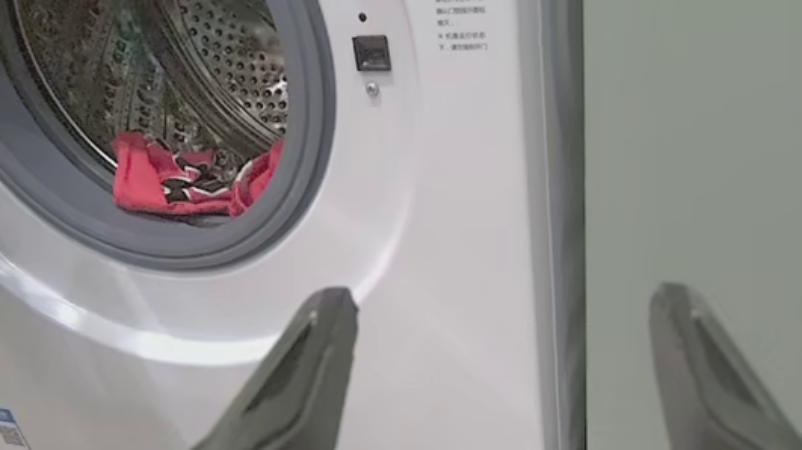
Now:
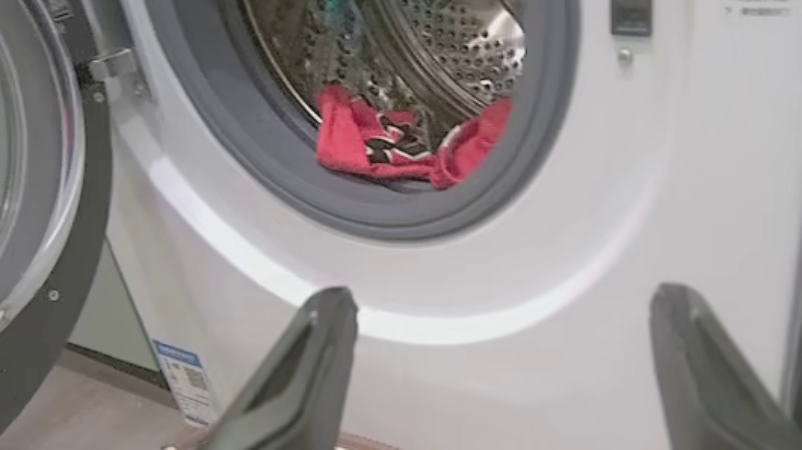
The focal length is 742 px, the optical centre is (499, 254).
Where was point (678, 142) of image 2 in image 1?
[422, 158]
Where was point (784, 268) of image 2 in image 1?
[521, 255]
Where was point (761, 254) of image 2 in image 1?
[502, 245]
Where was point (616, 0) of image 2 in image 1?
[358, 43]
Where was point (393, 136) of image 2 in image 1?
[190, 175]
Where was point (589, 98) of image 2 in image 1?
[349, 128]
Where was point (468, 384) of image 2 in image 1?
hidden
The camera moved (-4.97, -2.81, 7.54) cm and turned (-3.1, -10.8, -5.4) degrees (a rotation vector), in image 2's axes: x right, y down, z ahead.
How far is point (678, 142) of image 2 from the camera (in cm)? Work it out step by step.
Match in image 1: (422, 158)
Lens distortion: small
With the camera's turn undone = (422, 158) rotated by (3.1, 10.8, 5.4) degrees = (573, 117)
Shift in x = 573 - 678 = -105 px
Pixels from centre = 573 - 499 = 74 px
Depth = (focal length * move right - pixels from centre * move ahead) / shift = (742 * (-4.97) - 74 * 7.54) / (-105) = (-3687.74 - 557.96) / (-105) = -4245.7 / (-105) = 40.4 cm
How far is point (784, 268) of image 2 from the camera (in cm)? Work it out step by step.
Match in image 1: (521, 255)
Lens distortion: small
With the camera's turn undone = (521, 255) rotated by (3.1, 10.8, 5.4) degrees = (665, 223)
Shift in x = 665 - 784 = -119 px
Pixels from centre = 665 - 499 = 166 px
Depth = (focal length * move right - pixels from centre * move ahead) / shift = (742 * (-4.97) - 166 * 7.54) / (-119) = (-3687.74 - 1251.64) / (-119) = -4939.38 / (-119) = 41.5 cm
